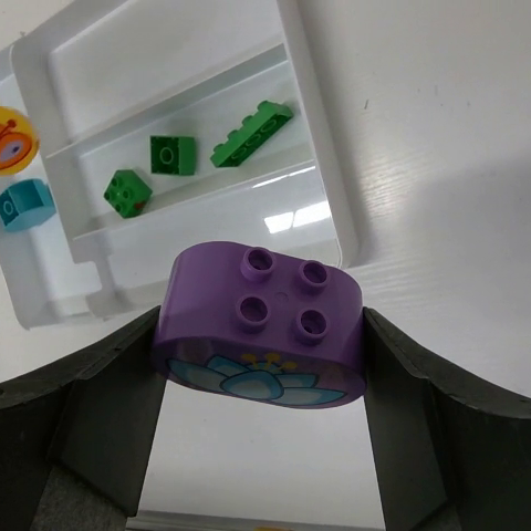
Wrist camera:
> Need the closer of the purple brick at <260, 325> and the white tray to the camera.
The purple brick
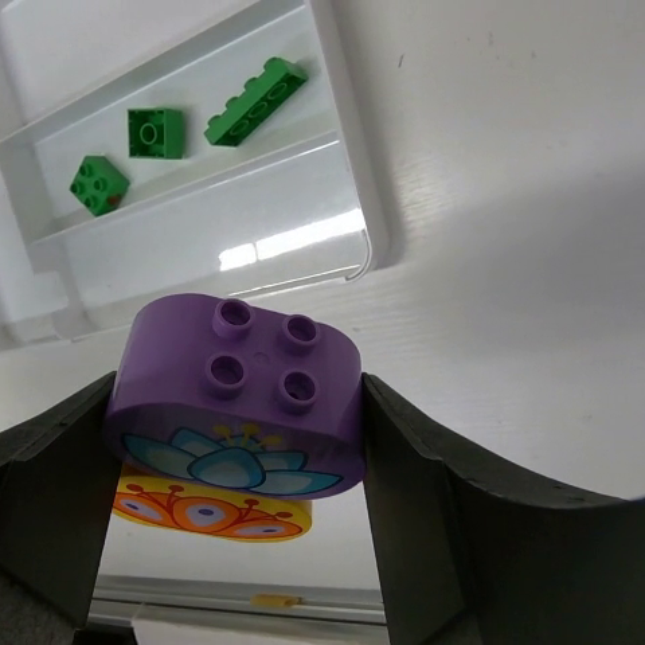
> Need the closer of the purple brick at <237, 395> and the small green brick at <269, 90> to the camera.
The purple brick
